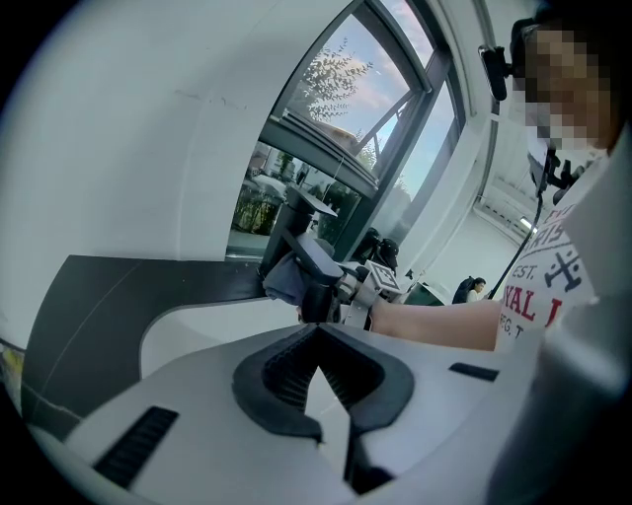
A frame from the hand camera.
The camera's distance to the spot at pixel (188, 303) comes out to 17.3cm.
The estimated depth of the spot at pixel (227, 312) from the camera is 20.3cm.
Measured from the camera, the spot at pixel (427, 187) is 137.2cm away.
From the lens, the spot at pixel (291, 215) is about 22.7cm away.
In camera coordinates, the spot at pixel (249, 278) has a depth of 27.5cm.
